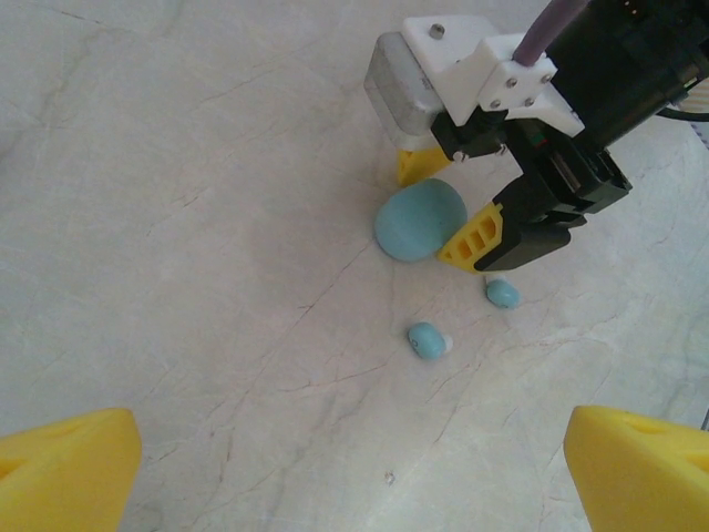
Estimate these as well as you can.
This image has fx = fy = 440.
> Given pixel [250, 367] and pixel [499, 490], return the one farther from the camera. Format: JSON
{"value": "pixel [499, 490]"}
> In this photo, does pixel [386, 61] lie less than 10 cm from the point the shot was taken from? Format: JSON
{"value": false}
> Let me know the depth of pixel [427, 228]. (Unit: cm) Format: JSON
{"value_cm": 24.8}
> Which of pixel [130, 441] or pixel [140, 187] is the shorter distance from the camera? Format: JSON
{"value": "pixel [130, 441]"}
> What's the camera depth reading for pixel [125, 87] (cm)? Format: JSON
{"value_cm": 22.1}
